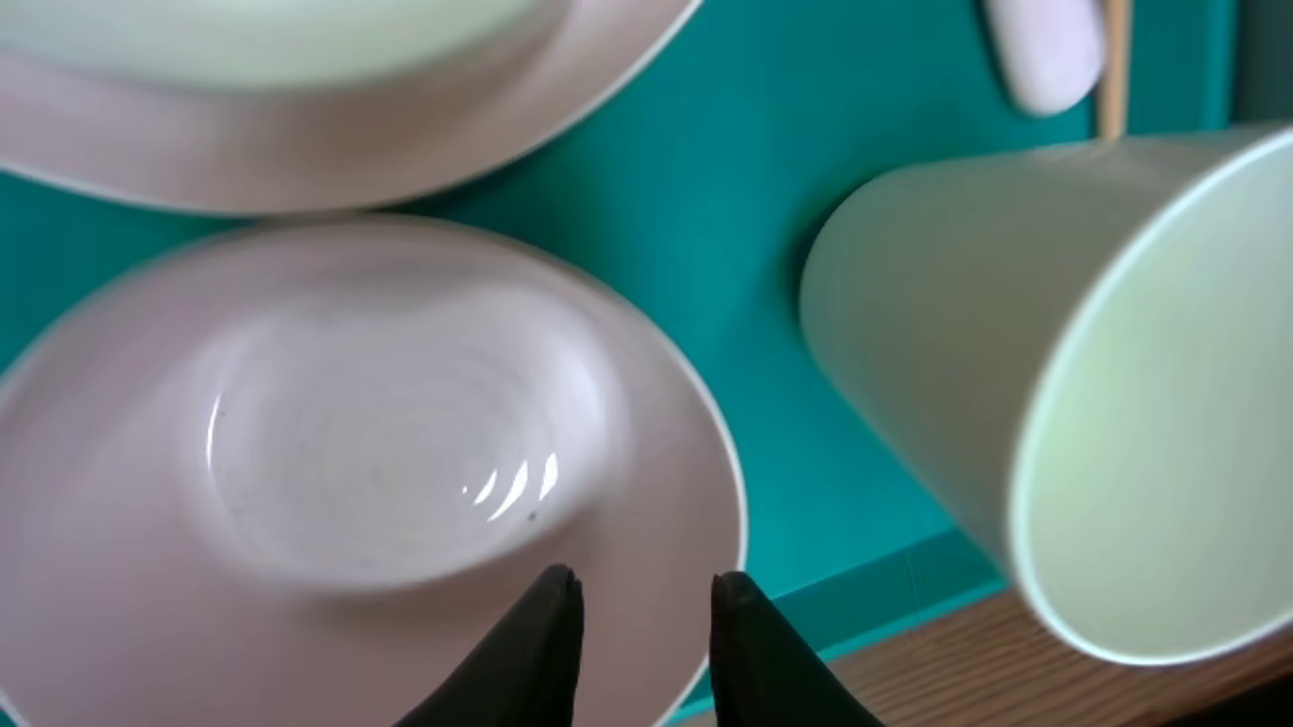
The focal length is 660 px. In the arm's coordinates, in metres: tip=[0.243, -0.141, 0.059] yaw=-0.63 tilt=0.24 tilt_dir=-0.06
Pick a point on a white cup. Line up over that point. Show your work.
White cup: pixel (1047, 301)
Where the gripper would land: (593, 433)
Gap right in the picture ≈ 0.046 m
Gap up in the picture ≈ 0.045 m
Picture right, in the arm's axes = (cos(yaw), sin(yaw)) = (cos(-0.63), sin(-0.63)) = (0.808, -0.589)
Picture up, in the arm's axes = (-sin(yaw), cos(yaw)) = (0.589, 0.808)
Move = gap right × picture right + gap up × picture up = 0.046 × (0.808, -0.589) + 0.045 × (0.589, 0.808) = (0.064, 0.009) m
Goal = tip + move = (0.243, -0.141) + (0.064, 0.009) = (0.307, -0.132) m
Length of the move = √(0.064² + 0.009²) = 0.065 m
Lined up before the move (within 0.02 m)? 0.065 ≥ 0.02, so no
